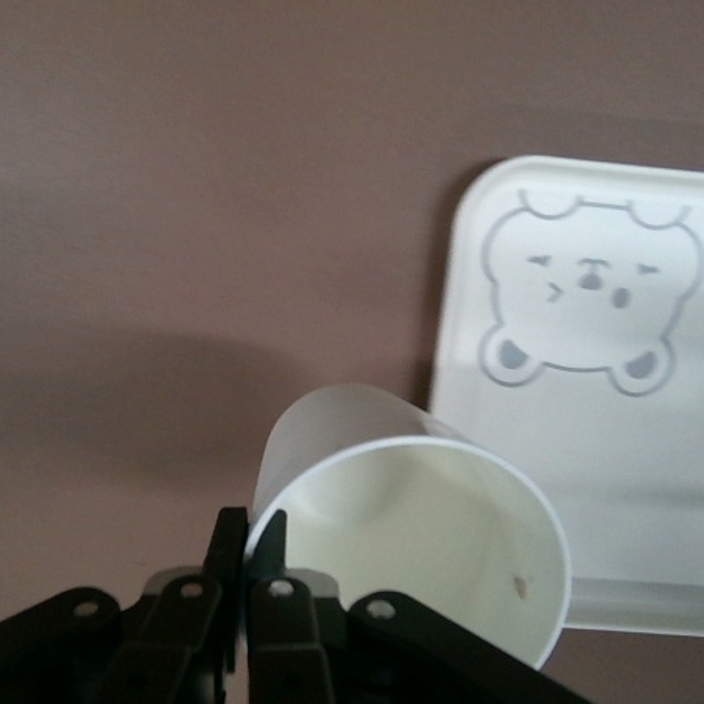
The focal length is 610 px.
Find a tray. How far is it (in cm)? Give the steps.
Position in the image: (611, 349)
Edge pixels: (605, 164), (605, 628)
Apparent span = 628 - 164 = 464 px
True span ~ 22.3 cm
Distance = focal length * true span / apparent span = 610 * 22.3 / 464 = 29.3 cm
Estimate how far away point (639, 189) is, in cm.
26.7
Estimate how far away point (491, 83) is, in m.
0.26
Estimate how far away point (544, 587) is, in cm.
15.5
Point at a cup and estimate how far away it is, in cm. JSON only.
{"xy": [396, 502], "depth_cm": 22.2}
